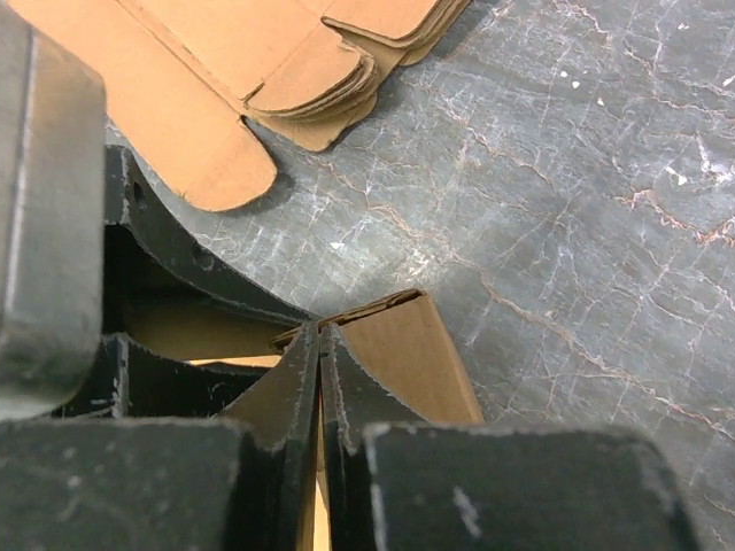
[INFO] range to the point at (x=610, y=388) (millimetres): 212
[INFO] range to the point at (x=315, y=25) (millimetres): 255
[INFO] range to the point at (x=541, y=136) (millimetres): 232
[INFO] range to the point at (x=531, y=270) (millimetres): 226
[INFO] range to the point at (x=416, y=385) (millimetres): 144
